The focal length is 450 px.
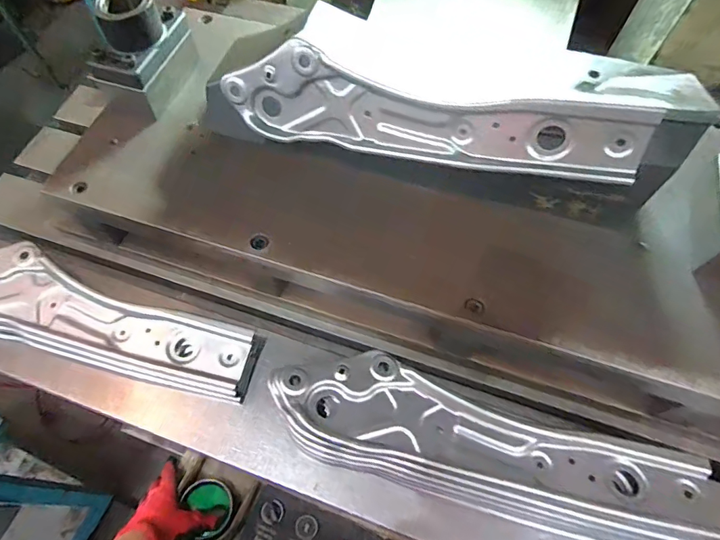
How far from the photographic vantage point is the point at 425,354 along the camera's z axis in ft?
2.001

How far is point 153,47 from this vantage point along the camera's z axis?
555 mm

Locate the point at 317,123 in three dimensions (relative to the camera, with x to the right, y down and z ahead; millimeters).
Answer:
(-51, -169, 520)

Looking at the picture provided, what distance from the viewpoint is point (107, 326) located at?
1.814 ft

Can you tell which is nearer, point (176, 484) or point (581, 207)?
point (581, 207)

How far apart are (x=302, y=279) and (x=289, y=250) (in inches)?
4.02

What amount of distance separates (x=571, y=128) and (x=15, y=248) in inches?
26.96

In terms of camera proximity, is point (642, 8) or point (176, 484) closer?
point (176, 484)

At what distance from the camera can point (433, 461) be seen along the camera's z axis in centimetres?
47.4

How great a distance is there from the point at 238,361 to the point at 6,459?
1.225m

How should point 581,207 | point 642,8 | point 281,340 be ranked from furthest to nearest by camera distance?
point 642,8, point 281,340, point 581,207

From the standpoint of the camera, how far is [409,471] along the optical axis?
47.9 centimetres

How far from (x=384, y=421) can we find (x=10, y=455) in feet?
4.504

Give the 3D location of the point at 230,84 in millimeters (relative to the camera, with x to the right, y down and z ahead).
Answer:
(-153, -218, 521)

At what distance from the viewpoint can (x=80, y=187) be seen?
0.550 meters

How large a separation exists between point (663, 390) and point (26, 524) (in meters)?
1.369

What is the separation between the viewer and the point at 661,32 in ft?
2.627

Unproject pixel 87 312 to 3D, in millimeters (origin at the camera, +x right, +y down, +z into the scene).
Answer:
(-354, 56, 561)

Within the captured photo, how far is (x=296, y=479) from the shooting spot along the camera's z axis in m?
0.519

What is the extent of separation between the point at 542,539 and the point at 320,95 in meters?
0.538

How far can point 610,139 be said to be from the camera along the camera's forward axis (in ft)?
1.471

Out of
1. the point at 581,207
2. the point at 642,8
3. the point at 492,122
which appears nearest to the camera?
the point at 492,122
